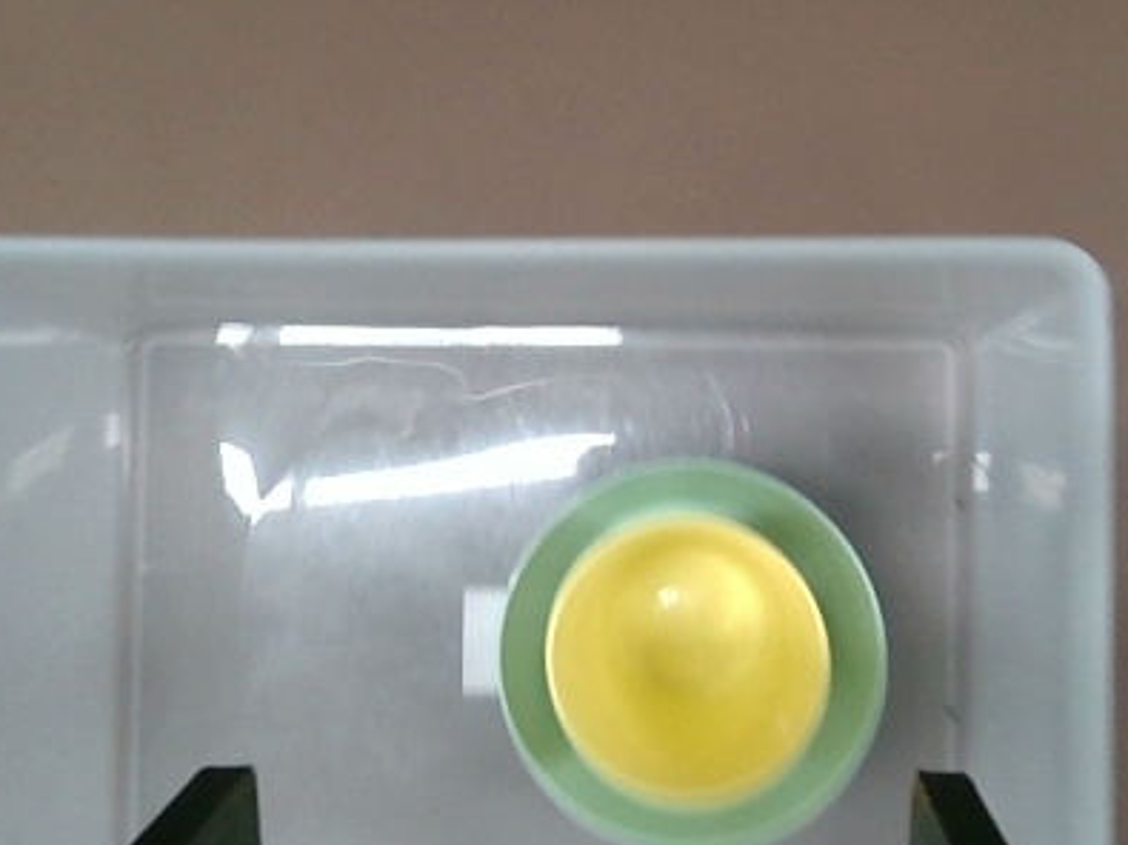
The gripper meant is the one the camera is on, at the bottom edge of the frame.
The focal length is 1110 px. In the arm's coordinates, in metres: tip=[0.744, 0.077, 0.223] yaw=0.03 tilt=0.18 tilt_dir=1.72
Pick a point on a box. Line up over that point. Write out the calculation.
Box: pixel (21, 269)
Where the gripper would land: (630, 694)
Offset right in the picture ≈ -0.168 m
Offset up in the picture ≈ 0.121 m
Picture right, in the arm's axes = (cos(yaw), sin(yaw)) = (cos(0.03), sin(0.03)) = (1.000, 0.030)
Picture up, in the arm's axes = (-sin(yaw), cos(yaw)) = (-0.030, 1.000)
Move = offset right × picture right + offset up × picture up = -0.168 × (1.000, 0.030) + 0.121 × (-0.030, 1.000) = (-0.172, 0.116) m
New position = tip + move = (0.744, 0.077) + (-0.172, 0.116) = (0.572, 0.193) m
Length of the move = √((-0.172)² + 0.116²) = 0.207 m
Lined up before moving (within 0.02 m)? 0.207 ≥ 0.02, so no
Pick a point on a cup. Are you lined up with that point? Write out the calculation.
Cup: pixel (686, 658)
Where the gripper would land: (630, 694)
Offset right in the picture ≈ 0.016 m
Offset up in the picture ≈ 0.009 m
Picture right, in the arm's axes = (cos(yaw), sin(yaw)) = (cos(0.03), sin(0.03)) = (1.000, 0.030)
Picture up, in the arm's axes = (-sin(yaw), cos(yaw)) = (-0.030, 1.000)
Move = offset right × picture right + offset up × picture up = 0.016 × (1.000, 0.030) + 0.009 × (-0.030, 1.000) = (0.016, 0.009) m
New position = tip + move = (0.744, 0.077) + (0.016, 0.009) = (0.760, 0.086) m
Length of the move = √(0.016² + 0.009²) = 0.018 m
Lined up (within 0.02 m)? 0.018 < 0.02, so yes
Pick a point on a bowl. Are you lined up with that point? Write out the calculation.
Bowl: pixel (855, 680)
Where the gripper would land: (630, 694)
Offset right in the picture ≈ 0.067 m
Offset up in the picture ≈ -0.003 m
Picture right, in the arm's axes = (cos(yaw), sin(yaw)) = (cos(0.03), sin(0.03)) = (1.000, 0.030)
Picture up, in the arm's axes = (-sin(yaw), cos(yaw)) = (-0.030, 1.000)
Move = offset right × picture right + offset up × picture up = 0.067 × (1.000, 0.030) + (-0.003) × (-0.030, 1.000) = (0.067, -0.001) m
New position = tip + move = (0.744, 0.077) + (0.067, -0.001) = (0.811, 0.076) m
Length of the move = √(0.067² + (-0.001)²) = 0.067 m
Lined up (within 0.02 m)? 0.067 ≥ 0.02, so no
